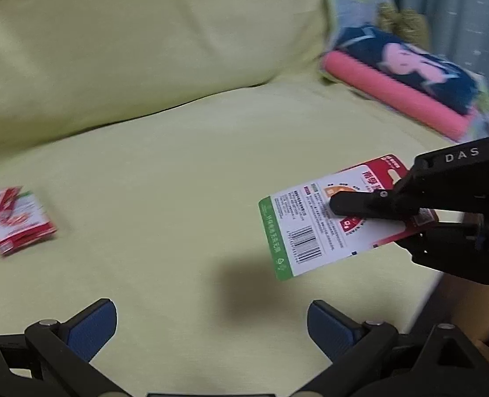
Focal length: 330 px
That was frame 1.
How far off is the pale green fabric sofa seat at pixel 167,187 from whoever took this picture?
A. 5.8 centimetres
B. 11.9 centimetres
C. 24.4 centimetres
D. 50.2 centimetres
D
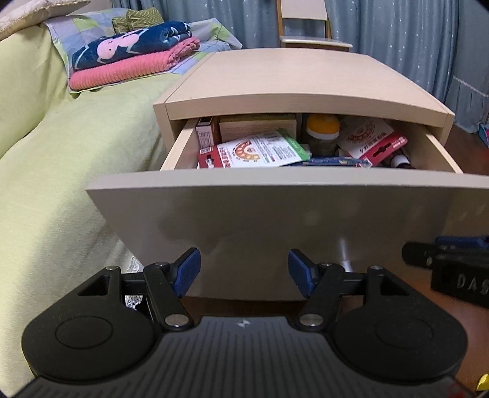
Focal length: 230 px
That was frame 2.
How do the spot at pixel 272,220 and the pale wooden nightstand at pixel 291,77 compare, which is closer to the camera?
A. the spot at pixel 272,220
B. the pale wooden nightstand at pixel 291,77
A
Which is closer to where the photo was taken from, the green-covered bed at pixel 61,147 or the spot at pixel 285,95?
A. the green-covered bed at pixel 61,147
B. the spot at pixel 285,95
B
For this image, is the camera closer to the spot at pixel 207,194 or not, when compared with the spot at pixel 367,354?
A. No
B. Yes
A
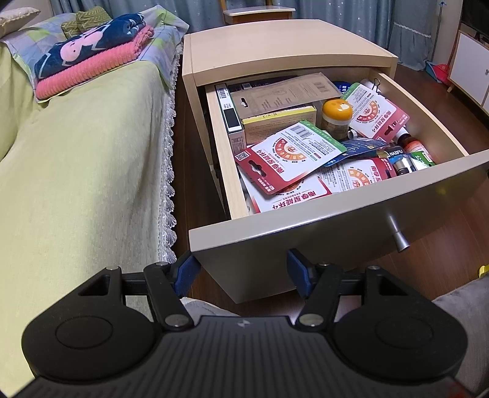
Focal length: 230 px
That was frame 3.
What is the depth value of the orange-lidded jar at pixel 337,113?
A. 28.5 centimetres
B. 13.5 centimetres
A
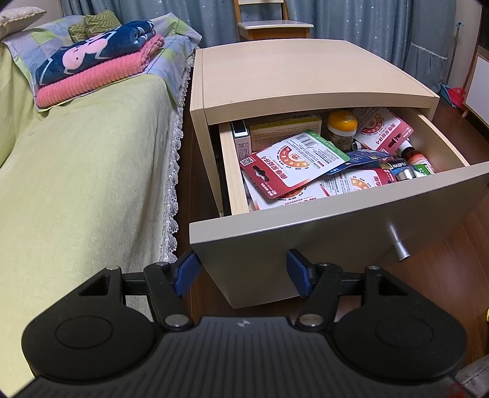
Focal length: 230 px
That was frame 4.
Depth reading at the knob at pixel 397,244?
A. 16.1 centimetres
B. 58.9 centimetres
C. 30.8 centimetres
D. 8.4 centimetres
A
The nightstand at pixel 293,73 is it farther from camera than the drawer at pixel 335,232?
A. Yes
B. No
A
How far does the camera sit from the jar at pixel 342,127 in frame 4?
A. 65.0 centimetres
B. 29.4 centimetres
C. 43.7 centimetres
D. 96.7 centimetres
B
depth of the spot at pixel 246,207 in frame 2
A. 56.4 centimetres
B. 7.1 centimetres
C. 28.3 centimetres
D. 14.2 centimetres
D
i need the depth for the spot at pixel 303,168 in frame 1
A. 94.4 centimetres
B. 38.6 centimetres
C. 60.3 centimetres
C
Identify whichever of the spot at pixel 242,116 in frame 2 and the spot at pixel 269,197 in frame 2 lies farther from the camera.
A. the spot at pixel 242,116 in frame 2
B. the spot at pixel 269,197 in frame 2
A
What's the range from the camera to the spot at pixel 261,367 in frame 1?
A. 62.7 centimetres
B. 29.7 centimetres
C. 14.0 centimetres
B
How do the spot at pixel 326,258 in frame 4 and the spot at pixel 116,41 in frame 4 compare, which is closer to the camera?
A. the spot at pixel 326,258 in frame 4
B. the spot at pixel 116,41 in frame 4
A
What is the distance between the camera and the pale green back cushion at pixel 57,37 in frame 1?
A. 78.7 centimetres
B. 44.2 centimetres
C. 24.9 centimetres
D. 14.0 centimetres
B
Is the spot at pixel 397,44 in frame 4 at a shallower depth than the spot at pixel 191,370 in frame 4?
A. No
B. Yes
A
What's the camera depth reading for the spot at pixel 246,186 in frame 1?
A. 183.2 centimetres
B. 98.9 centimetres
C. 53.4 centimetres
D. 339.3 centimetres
C
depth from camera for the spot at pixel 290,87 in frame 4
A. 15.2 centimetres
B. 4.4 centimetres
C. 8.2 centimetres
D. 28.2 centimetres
D
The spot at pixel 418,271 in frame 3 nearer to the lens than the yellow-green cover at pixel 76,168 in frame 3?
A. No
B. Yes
A
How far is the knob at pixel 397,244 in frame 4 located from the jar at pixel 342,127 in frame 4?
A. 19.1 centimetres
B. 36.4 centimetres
A
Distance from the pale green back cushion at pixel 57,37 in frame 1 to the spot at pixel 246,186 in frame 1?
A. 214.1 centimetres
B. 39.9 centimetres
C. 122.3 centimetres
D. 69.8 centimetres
B
